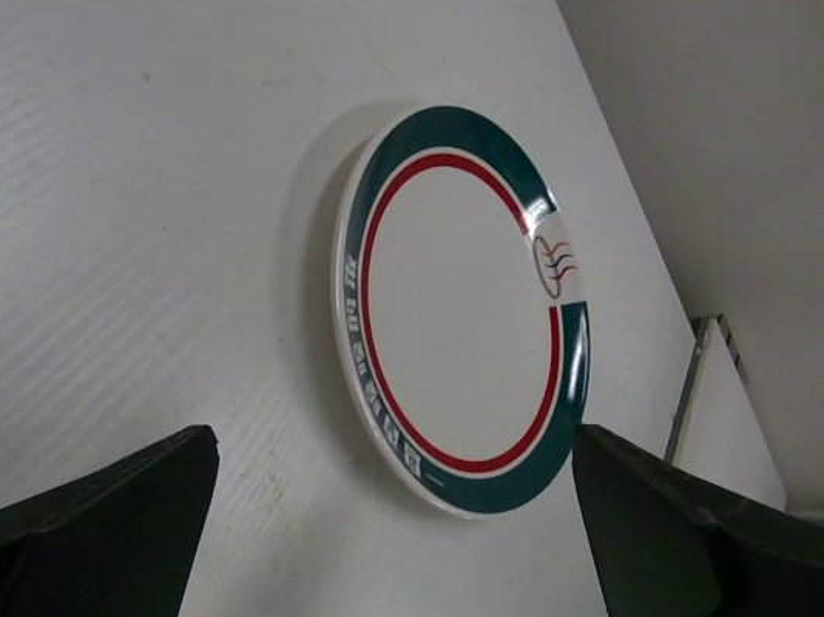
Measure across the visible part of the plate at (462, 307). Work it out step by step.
Real size: about 16.6 cm
Edges: (420, 108), (498, 512)
Apparent size = sqrt((498 - 420)^2 + (512 - 108)^2) = 411 px
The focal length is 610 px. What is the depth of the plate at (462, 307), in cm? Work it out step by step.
Distance = focal length * real size / apparent size = 610 * 16.6 / 411 = 24.6 cm
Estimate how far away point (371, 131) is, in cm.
23.4
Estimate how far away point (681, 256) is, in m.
0.524
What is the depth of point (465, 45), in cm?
28.7
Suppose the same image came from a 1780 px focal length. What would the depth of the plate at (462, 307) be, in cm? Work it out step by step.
Distance = focal length * real size / apparent size = 1780 * 16.6 / 411 = 71.9 cm
